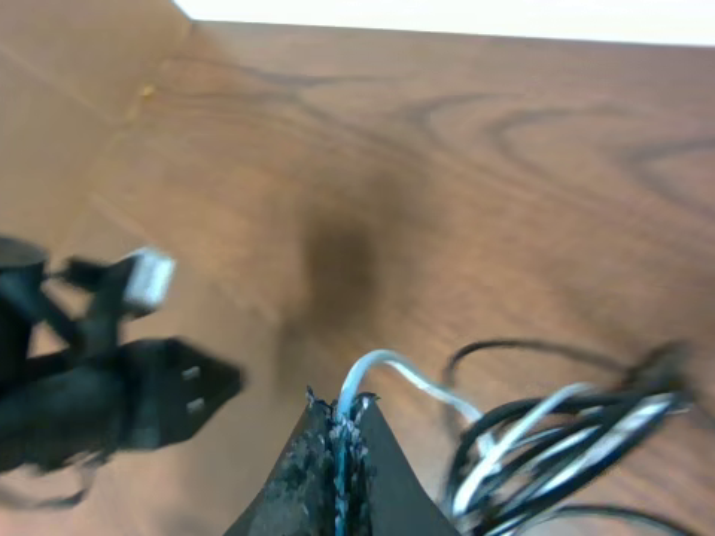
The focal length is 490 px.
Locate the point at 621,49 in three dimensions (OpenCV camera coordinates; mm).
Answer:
(214, -178, 401)

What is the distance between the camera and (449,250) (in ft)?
1.36

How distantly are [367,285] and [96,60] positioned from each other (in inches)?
23.40

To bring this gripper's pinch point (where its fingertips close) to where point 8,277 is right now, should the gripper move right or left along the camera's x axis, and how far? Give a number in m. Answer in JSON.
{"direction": "left", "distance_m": 0.157}

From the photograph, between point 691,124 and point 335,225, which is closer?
point 691,124

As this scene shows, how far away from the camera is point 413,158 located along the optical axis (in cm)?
46.6

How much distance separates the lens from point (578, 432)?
0.32 metres

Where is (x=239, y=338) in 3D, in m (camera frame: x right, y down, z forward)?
(-0.123, 0.073, 0.493)

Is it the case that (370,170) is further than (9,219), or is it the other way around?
(9,219)

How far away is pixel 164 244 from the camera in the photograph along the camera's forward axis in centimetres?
61.3

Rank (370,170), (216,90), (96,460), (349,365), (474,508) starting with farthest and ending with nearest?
(216,90) > (370,170) > (349,365) > (474,508) > (96,460)

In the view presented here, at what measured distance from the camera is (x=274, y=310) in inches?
19.05

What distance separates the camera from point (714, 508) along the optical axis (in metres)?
0.28

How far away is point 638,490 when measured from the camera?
11.70 inches

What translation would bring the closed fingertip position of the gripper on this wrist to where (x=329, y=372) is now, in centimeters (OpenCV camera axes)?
(-1.9, 5.8, 33.3)

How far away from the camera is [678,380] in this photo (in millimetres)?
307

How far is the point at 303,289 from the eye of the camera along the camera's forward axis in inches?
18.70

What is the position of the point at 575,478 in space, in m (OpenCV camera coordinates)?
(0.138, 0.133, 0.313)

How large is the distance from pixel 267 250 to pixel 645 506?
0.38 meters

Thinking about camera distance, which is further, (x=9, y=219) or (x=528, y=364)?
(x=9, y=219)

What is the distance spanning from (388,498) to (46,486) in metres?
0.67

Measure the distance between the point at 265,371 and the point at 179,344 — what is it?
0.17m

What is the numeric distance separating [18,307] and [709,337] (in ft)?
1.28

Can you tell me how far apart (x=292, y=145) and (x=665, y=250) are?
15.04 inches

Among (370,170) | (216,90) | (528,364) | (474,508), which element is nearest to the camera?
(474,508)

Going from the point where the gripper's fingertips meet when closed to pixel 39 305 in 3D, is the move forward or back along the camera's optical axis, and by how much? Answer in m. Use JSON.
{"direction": "forward", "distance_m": 0.138}

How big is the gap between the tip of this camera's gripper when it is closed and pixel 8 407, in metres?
0.22
